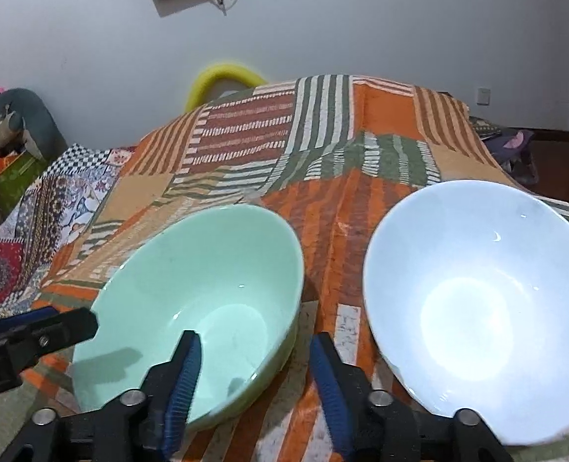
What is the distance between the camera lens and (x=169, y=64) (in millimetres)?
1123

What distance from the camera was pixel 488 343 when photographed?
0.137 meters

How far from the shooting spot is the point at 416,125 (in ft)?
1.452

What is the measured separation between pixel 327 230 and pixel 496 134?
1.228 m

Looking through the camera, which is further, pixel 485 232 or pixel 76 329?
pixel 485 232

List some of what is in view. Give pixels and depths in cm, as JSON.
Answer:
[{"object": "white bowl", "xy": [490, 309], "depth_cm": 15.2}]

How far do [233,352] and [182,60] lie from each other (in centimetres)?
131.1

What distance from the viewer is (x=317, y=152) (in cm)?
41.3

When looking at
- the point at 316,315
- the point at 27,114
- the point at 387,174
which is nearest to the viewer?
the point at 316,315

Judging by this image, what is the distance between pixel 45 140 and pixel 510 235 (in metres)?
1.647

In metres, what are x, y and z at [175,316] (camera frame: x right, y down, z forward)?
(-0.073, 0.057, 0.191)

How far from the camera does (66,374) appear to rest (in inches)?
7.45

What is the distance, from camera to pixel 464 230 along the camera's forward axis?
0.173 metres

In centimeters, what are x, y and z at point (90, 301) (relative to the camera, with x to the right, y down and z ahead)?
(-17.7, 6.1, 23.4)

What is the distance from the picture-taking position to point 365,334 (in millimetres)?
155

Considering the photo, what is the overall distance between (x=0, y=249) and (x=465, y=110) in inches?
48.20

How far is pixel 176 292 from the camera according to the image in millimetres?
197

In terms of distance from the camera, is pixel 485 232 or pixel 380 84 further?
pixel 380 84
